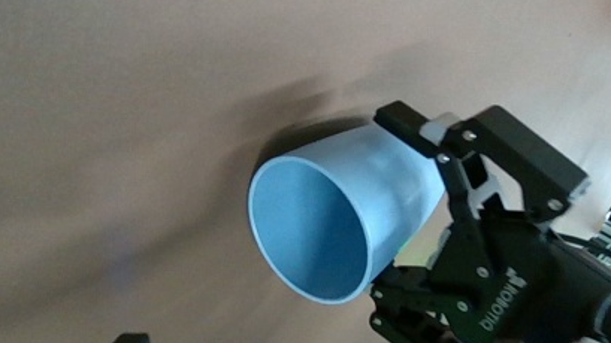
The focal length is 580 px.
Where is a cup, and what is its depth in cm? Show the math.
Location: (365, 172)
Edges: (286, 153), (394, 255)
Apparent size = sqrt((394 - 286)**2 + (255 - 153)**2) = 149 px
True size ~ 7.5 cm
Distance = focal length * true size / apparent size = 580 * 7.5 / 149 = 29.2 cm
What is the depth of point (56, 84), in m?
0.191
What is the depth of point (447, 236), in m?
0.305
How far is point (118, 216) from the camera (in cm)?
23.9
